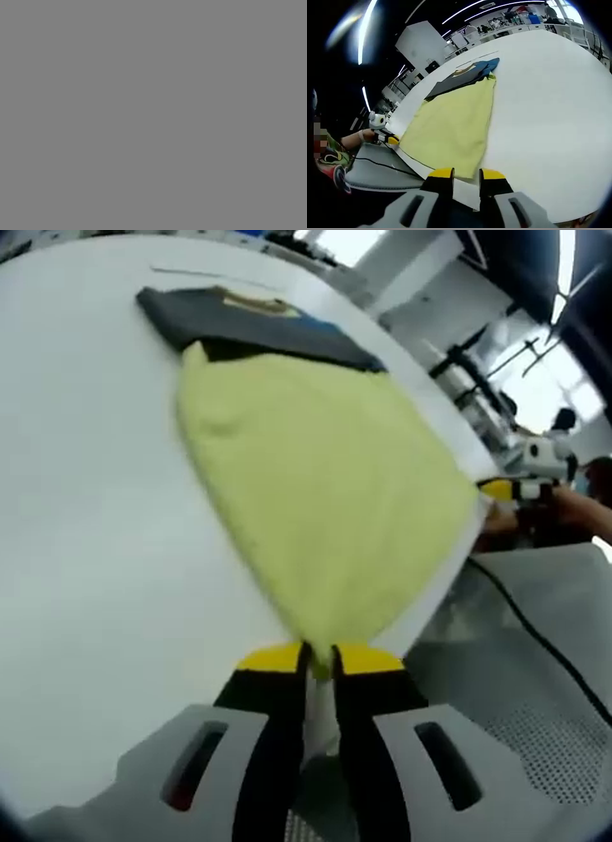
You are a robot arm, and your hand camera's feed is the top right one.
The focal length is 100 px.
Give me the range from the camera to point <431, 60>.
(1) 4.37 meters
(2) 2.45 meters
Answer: (2)
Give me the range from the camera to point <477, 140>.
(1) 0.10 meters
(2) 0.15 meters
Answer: (2)
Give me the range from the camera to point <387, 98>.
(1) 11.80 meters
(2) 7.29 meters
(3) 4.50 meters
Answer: (3)
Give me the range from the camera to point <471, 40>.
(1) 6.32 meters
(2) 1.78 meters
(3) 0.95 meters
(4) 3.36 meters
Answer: (2)
